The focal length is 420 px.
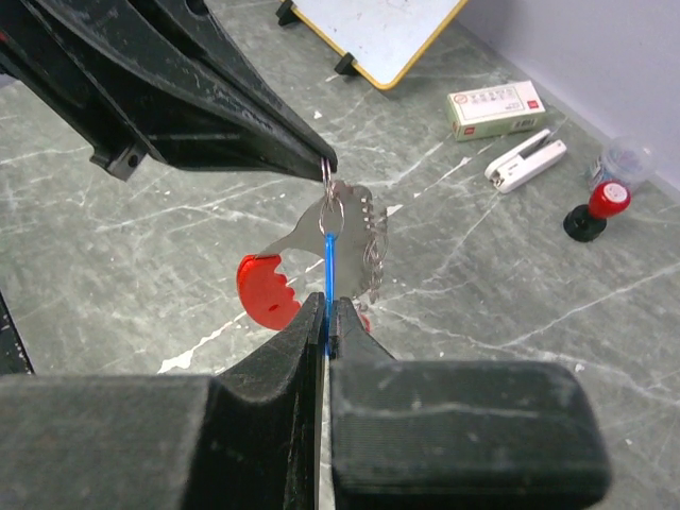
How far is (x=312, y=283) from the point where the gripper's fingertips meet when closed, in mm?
320

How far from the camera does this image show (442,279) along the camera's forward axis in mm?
467

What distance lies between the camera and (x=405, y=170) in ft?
1.740

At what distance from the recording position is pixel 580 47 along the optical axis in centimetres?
53.3

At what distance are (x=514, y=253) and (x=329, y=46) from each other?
1.343 feet

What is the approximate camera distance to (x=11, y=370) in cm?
42.5

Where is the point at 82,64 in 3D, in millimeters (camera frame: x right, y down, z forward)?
(-93, -66, 145)

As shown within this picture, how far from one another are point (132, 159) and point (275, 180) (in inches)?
13.17

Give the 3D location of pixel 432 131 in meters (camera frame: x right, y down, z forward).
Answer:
(0.114, -0.162, 0.558)

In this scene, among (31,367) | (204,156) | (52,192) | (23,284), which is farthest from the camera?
(52,192)

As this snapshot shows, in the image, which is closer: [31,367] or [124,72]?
[124,72]

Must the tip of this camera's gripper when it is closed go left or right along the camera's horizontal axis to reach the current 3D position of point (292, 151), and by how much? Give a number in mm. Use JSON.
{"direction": "left", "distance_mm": 20}

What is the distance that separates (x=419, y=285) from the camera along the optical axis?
46.5 cm

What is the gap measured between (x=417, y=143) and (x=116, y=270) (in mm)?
398

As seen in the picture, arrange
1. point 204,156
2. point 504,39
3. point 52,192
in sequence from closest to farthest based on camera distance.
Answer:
1. point 204,156
2. point 52,192
3. point 504,39

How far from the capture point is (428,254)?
48.1 centimetres

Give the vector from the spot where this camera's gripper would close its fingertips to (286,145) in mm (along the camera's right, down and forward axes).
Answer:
(-22, -61, 21)

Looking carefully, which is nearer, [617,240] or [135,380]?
[135,380]

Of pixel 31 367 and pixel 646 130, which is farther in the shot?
pixel 646 130

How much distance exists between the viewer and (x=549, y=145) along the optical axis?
51.4 centimetres

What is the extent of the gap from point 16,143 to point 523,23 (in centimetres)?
71.3

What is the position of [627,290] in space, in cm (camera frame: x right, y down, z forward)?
(31.2, 4.3, 46.1)

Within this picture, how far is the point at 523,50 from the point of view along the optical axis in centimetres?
60.4

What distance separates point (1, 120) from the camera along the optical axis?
57.1 cm

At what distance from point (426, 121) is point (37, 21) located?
0.490m

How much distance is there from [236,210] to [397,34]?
1.030 feet

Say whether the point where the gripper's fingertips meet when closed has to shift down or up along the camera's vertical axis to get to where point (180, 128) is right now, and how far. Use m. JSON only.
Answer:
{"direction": "up", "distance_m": 0.071}
